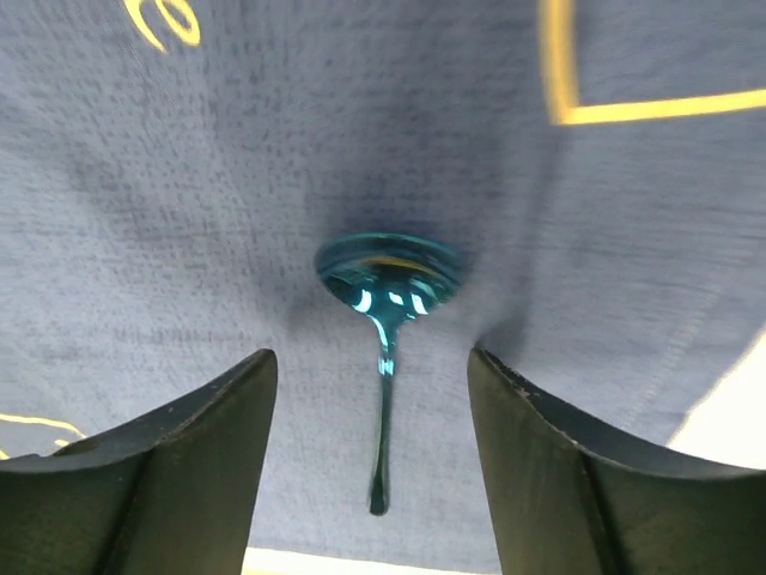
Q1. How far must I translate sideways so my jaws align with the dark blue spoon located at 389,276? (Unit: mm)
A1. right: 6

